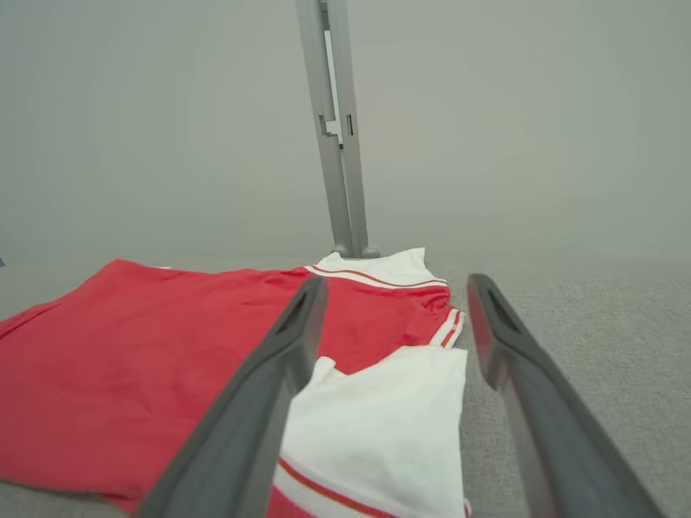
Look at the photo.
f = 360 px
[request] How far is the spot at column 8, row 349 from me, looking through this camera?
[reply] Depth: 34.1 centimeters.
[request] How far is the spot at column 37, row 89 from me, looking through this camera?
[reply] Depth: 76.6 centimeters.
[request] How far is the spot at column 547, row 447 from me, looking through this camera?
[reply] Depth: 5.8 centimeters.
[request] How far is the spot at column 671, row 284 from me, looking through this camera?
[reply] Depth: 32.0 centimeters.
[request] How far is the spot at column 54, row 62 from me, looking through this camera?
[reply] Depth: 73.0 centimeters.
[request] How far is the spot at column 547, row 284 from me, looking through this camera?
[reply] Depth: 34.1 centimeters.
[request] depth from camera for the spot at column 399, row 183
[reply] It's about 66.2 centimeters away.
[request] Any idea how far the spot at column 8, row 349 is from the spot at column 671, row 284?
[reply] Roughly 63.5 centimeters in a straight line.
